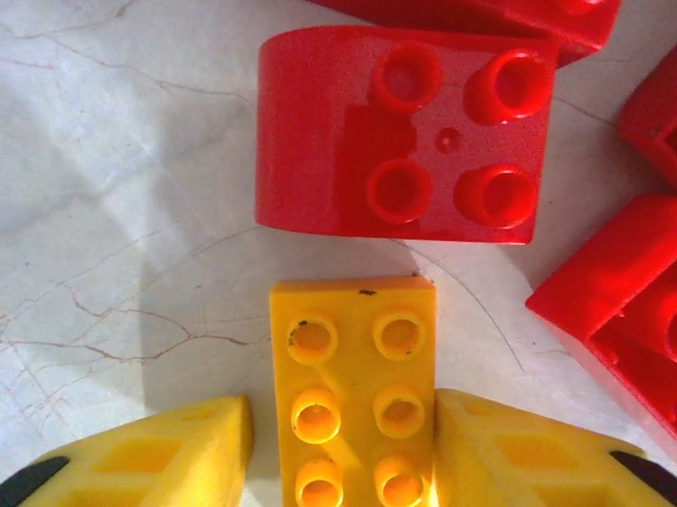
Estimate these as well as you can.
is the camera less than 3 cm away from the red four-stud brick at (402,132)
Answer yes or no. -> No.
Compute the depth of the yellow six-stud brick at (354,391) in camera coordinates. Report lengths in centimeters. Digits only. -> 7.8
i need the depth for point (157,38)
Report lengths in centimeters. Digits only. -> 7.7
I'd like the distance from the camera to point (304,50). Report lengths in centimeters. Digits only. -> 6.4
